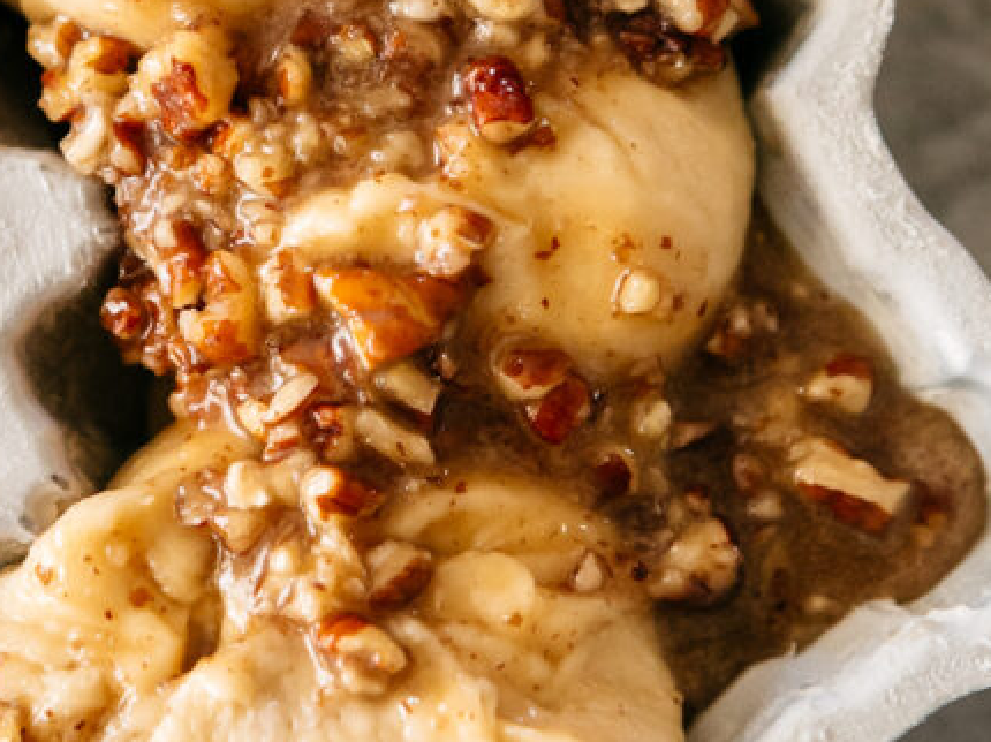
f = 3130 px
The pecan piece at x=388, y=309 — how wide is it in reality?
0.009 m
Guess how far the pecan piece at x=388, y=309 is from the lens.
0.287 m
